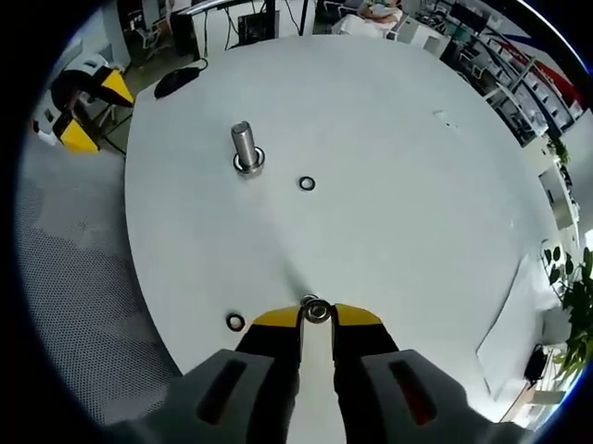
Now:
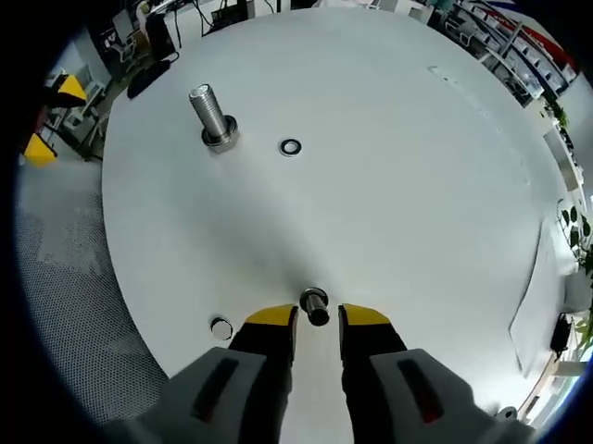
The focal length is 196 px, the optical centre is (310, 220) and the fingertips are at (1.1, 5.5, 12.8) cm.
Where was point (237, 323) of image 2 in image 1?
[248, 320]
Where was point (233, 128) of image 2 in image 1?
[261, 159]
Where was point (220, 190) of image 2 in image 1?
[246, 210]
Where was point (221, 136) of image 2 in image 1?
[251, 166]
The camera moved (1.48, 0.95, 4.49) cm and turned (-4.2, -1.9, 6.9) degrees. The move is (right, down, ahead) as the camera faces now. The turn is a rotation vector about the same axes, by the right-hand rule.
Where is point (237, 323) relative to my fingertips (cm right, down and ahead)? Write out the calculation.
Match in image 1: (248, 320)
Lens distortion: too large to triangulate
Depth by eye ≈ 12.8 cm
Right of the camera ≈ -5.6 cm
Down from the camera ≈ 7.9 cm
From the fingertips = (right, down, depth) − fingertips = (-5.6, 7.9, 12.8) − (1.1, 5.5, 12.8) = (-6.7, 2.4, 0.0) cm
Between the fingers? no
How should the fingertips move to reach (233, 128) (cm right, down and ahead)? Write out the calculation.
Match in image 1: (261, 159)
Lens distortion: too large to triangulate
Depth by eye ≈ 15.4 cm
Right of the camera ≈ -7.0 cm
Down from the camera ≈ -8.4 cm
From the fingertips = (right, down, depth) − fingertips = (-7.0, -8.4, 15.4) − (1.1, 5.5, 12.8) = (-8.1, -13.9, 2.6) cm
Between the fingers? no
